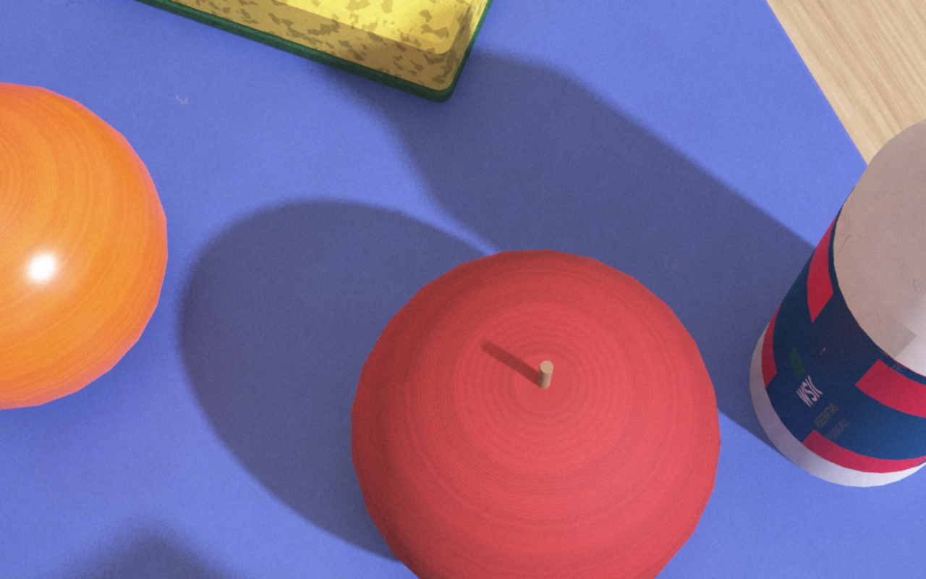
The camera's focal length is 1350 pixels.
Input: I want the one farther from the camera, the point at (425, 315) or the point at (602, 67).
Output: The point at (602, 67).
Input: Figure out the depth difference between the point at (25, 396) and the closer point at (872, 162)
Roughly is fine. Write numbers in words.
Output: Two inches.
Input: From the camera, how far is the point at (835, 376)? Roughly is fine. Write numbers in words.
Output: Eleven inches.
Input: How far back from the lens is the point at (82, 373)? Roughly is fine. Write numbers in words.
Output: Twelve inches.
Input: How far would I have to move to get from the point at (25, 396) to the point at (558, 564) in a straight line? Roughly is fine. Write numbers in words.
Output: Five inches.
